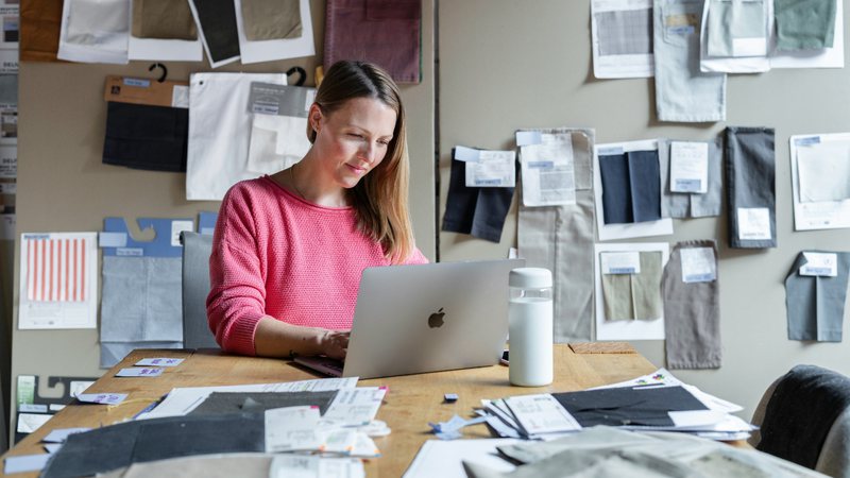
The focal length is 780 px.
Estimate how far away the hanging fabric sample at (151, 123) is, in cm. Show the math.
Edges: (145, 78), (145, 170)
Actual size ≈ 30.8 cm
Size in pixels = 170 - 78 = 92 px
Depth = focal length × actual size / size in pixels = 780 × 30.8 / 92 = 261.1 cm
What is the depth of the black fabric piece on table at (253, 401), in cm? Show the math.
Edges: (199, 404), (331, 402)
Actual size ≈ 18.8 cm
Size in pixels = √((331 - 199)² + (404 - 402)²) = 132 px
Depth = focal length × actual size / size in pixels = 780 × 18.8 / 132 = 111.1 cm
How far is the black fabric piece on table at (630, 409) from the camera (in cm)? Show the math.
Edges: (565, 410), (705, 405)
Actual size ≈ 19.5 cm
Size in pixels = √((705 - 565)² + (410 - 405)²) = 140 px
Depth = focal length × actual size / size in pixels = 780 × 19.5 / 140 = 108.6 cm
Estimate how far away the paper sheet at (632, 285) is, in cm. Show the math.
Edges: (631, 243), (631, 340)
Actual size ≈ 32.5 cm
Size in pixels = 340 - 243 = 97 px
Depth = focal length × actual size / size in pixels = 780 × 32.5 / 97 = 261.3 cm
